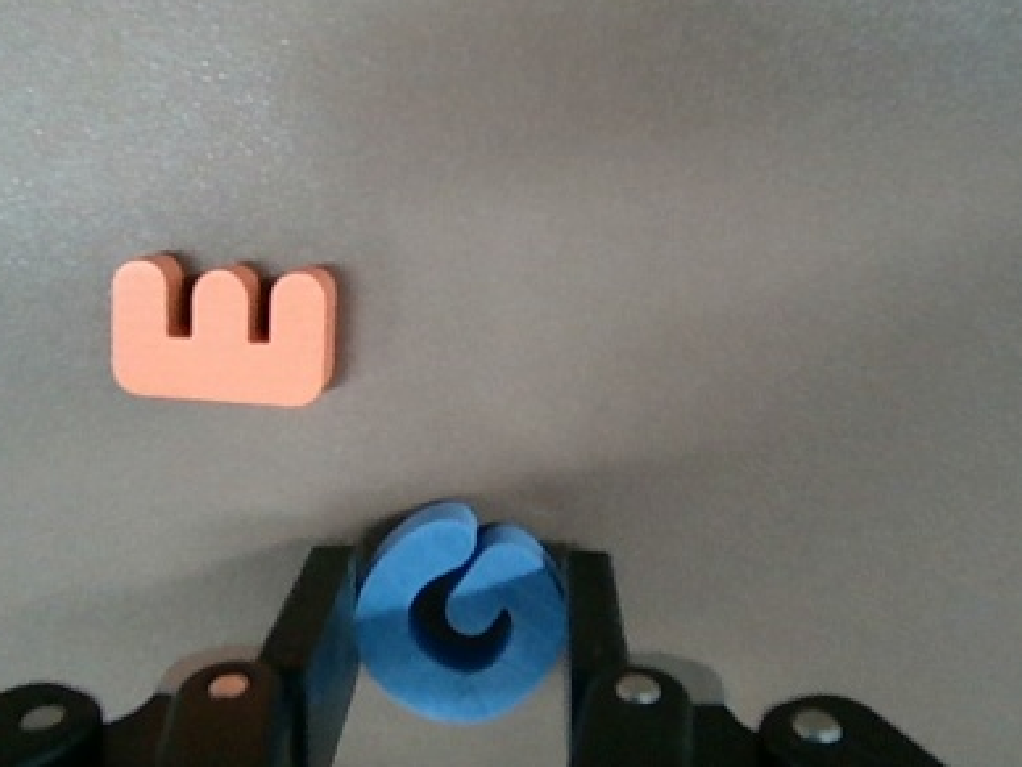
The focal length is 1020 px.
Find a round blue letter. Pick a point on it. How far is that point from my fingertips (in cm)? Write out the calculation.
Where the fingertips would meet: at (457, 637), depth ≈ 16.4 cm
Round blue letter: at (459, 615), depth ≈ 15.3 cm
Ahead = object depth − fingertip depth = 15.3 − 16.4 = -1.1 cm
Right of the fingertips ≈ 0.1 cm
Down from the fingertips ≈ -0.8 cm
Total distance = √(ahead² + right² + down²) = √((-1.1)² + 0.1² + (-0.8)²) = 1.4 cm
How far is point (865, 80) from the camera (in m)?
0.151
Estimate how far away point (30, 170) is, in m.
0.153
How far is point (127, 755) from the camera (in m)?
0.111
